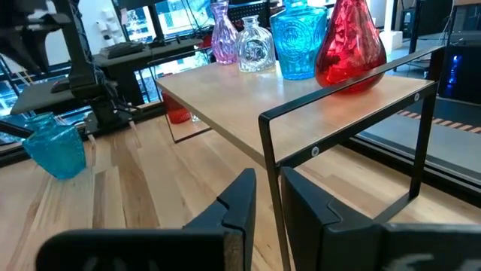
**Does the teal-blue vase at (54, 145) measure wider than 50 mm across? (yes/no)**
Yes.

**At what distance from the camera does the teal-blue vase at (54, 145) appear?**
45.2 cm.

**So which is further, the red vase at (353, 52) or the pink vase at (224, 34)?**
The pink vase.

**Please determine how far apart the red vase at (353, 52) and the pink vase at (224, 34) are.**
30.2 cm.

